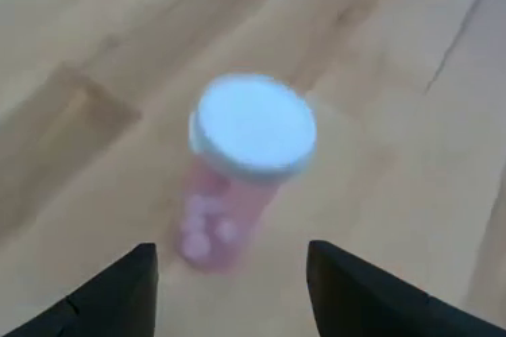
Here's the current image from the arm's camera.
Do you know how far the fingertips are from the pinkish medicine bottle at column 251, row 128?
approx 3.5 centimeters

